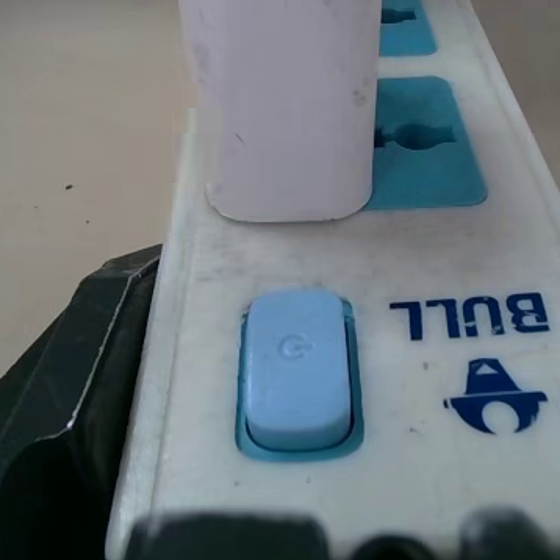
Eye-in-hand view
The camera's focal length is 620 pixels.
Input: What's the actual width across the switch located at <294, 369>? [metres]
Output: Approximately 0.011 metres.
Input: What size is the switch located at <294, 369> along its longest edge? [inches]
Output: around 0.7 inches
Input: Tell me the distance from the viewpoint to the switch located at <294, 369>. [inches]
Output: 2.5 inches from the camera.
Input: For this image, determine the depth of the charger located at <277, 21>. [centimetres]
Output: 6.7 centimetres, roughly.
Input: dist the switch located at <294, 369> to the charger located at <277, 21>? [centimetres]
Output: Approximately 3.7 centimetres.
